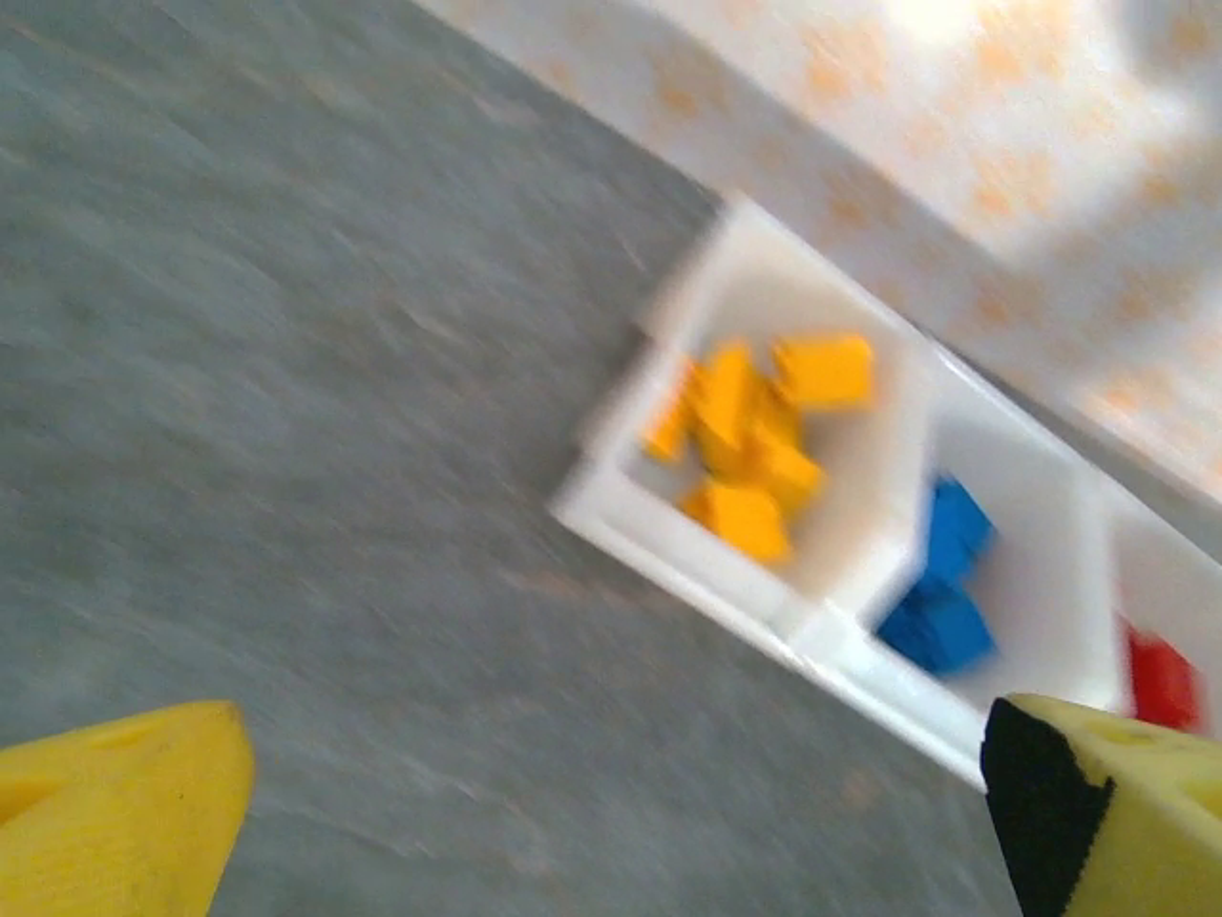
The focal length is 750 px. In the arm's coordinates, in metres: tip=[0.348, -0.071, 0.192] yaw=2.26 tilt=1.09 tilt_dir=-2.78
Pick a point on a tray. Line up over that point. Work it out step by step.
Tray: at (669, 545)
Going straight down, the gripper lands at: (314, 840)
Error right in the image ~ 0.107 m
Error up in the image ~ 0.106 m
Image right, in the arm's axes = (cos(yaw), sin(yaw)) = (cos(2.26), sin(2.26)) = (-0.636, 0.772)
Image up, in the arm's axes = (-sin(yaw), cos(yaw)) = (-0.772, -0.636)
Move = error right * image right + error up * image up = 0.107 * (-0.636, 0.772) + 0.106 * (-0.772, -0.636) = (-0.150, 0.015) m
New position = tip + move = (0.348, -0.071) + (-0.150, 0.015) = (0.198, -0.056) m
Distance to move = sqrt((-0.150)**2 + 0.015**2) = 0.151 m
Lined up to begin with (within 0.02 m)? 0.151 >= 0.02, so no
